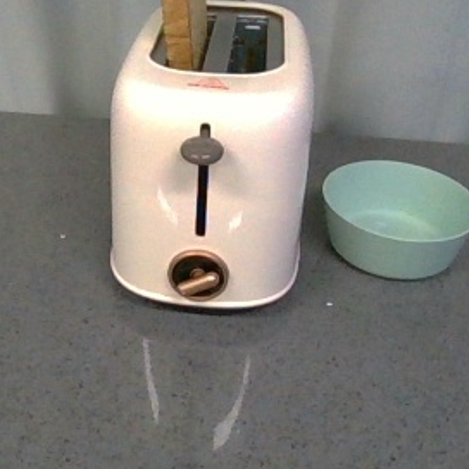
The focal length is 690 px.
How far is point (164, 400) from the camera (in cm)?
40.9
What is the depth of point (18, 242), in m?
0.550
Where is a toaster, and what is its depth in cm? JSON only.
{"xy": [209, 142], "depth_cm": 38.0}
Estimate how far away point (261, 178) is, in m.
0.407
